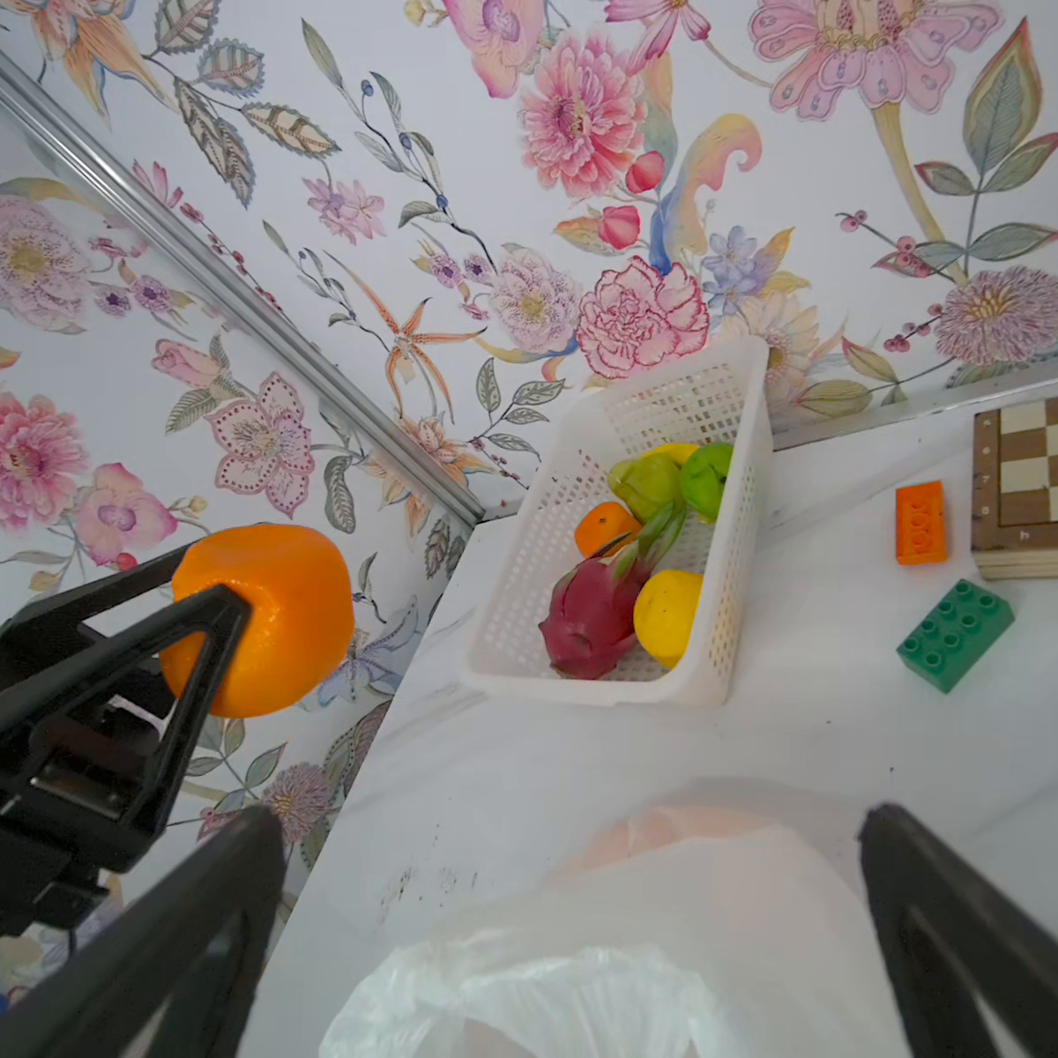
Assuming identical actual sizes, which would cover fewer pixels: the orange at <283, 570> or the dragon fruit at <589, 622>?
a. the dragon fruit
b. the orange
a. the dragon fruit
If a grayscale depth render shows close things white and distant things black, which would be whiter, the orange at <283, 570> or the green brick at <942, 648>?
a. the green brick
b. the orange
b. the orange
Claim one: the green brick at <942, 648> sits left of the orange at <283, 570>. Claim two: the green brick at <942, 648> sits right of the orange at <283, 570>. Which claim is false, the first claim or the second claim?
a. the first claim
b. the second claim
a. the first claim
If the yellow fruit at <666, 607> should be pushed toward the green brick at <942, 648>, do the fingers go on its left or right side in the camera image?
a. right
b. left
b. left
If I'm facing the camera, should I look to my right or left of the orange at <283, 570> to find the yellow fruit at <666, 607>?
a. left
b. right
a. left
